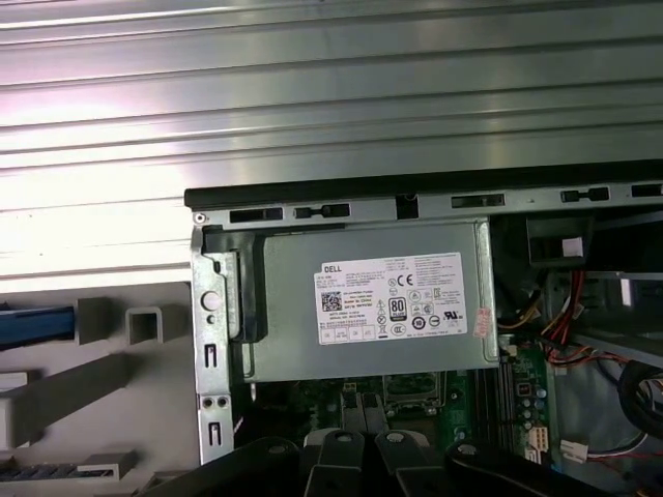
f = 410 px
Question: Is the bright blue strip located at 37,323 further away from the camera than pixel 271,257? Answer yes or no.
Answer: Yes.

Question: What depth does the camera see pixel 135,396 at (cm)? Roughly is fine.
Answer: Around 37 centimeters.

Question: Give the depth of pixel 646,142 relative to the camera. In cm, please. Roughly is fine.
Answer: Around 38 centimeters.

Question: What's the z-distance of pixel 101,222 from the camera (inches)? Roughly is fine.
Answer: Around 15 inches.

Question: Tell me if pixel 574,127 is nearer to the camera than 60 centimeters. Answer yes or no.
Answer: Yes.

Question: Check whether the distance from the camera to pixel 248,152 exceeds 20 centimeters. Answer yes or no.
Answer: Yes.

